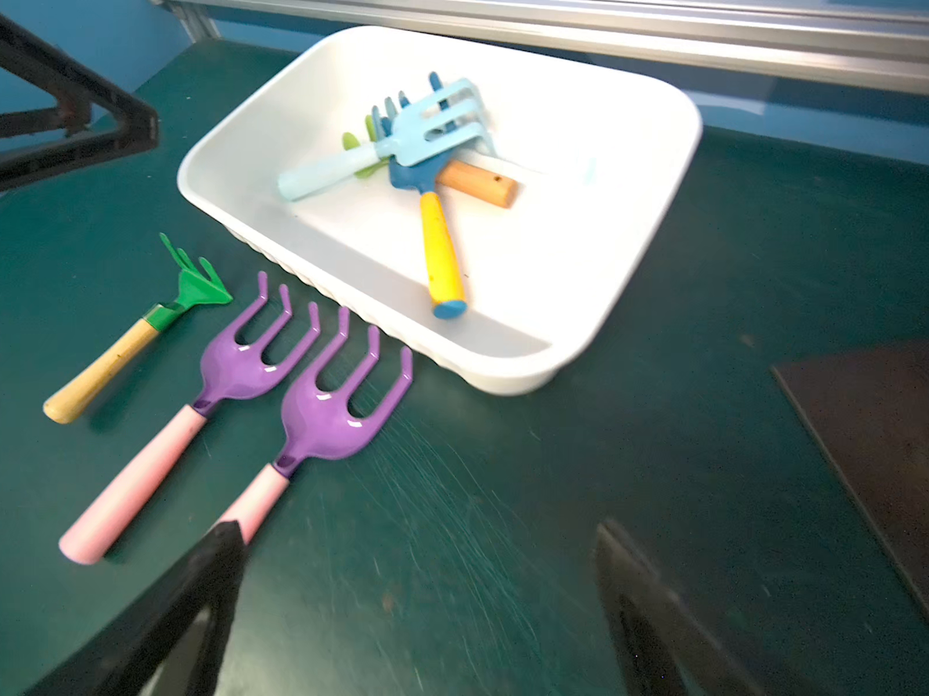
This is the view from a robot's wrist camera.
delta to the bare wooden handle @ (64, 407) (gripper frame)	26.3 centimetres left, 9.1 centimetres down, 17.5 centimetres forward
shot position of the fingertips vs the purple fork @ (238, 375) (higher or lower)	lower
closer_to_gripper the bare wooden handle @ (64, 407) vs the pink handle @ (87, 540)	the pink handle
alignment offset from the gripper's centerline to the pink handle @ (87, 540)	20.3 centimetres left, 13.0 centimetres down
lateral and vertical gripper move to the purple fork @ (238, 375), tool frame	13.3 centimetres left, 7.3 centimetres down
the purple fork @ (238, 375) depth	30.0 centimetres
